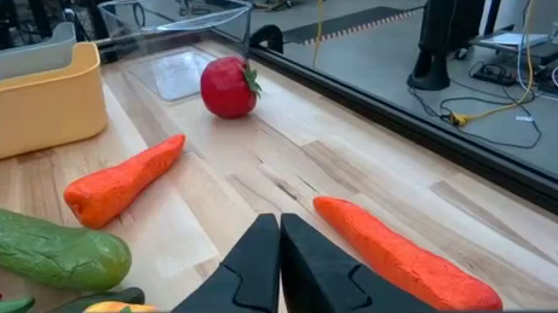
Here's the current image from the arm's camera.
Operator: I'd like the distance from the camera to the spot at pixel (484, 22).
Robot: Roughly 3.509 metres
Operator: I'd like the distance from the camera to the spot at pixel (78, 230).
Robot: Roughly 0.249 metres
Operator: I'd like the distance from the camera to the spot at pixel (488, 109).
Robot: Roughly 2.428 metres
Operator: I'd like the distance from the camera to the spot at pixel (312, 300).
Robot: Roughly 0.072 metres
Operator: I'd like the distance from the camera to the spot at pixel (166, 9).
Robot: Roughly 0.661 metres
